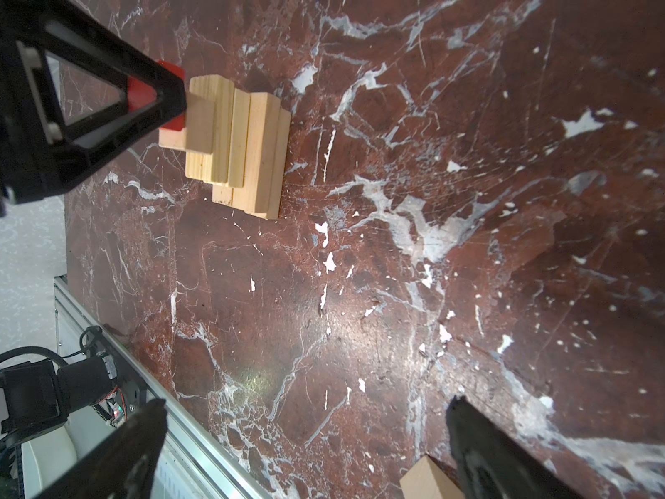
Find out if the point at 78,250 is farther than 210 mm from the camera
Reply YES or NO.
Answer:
YES
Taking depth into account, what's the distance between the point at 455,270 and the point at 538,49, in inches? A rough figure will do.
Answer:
4
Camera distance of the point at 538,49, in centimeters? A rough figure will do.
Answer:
14
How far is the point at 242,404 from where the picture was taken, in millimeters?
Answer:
266
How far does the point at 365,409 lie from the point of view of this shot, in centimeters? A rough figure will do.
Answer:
20
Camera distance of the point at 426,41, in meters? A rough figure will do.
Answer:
0.16
